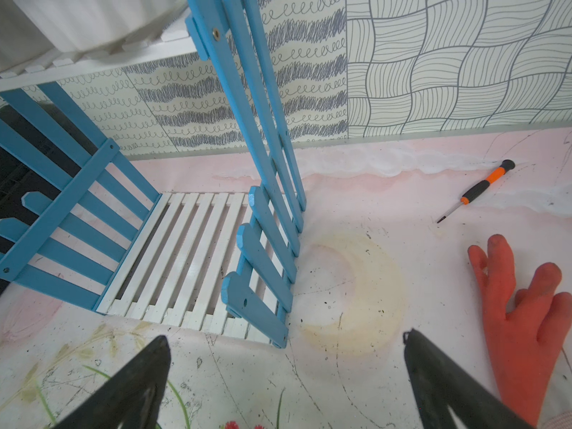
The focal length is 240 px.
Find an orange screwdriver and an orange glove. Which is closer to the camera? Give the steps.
Orange screwdriver: pixel (479, 190), depth ~ 33.2 cm
Orange glove: pixel (523, 315), depth ~ 22.7 cm
Compare the depths: 22.7 < 33.2
Closer to the camera: orange glove
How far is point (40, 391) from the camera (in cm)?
32.0
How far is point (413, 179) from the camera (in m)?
0.379
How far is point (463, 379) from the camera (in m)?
0.068
